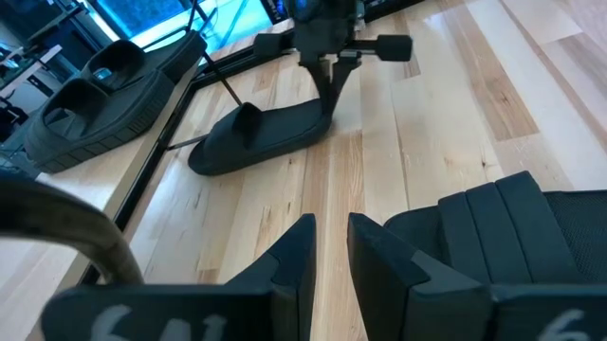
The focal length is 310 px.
(1) Along the approach vector, what's the offset from the TCP to the strap at (553, 269) (mm)? Leave out the unit.
Solution: 49
(2) Sideways distance, fingertips to the black slide at (253, 135) (mm)?
Solution: left 92
(3) In the wrist image, what vertical offset does the strap at (553, 269) have from the end effector's pointing axis (mm)?
Solution: down 56
(4) Along the approach vector, what's the offset from the TCP to the black slide at (253, 135) (mm)? Leave out the unit.
Solution: 370
(5) For the strap at (553, 269), what's the left/right correction for the gripper (mm)?
Solution: right 132
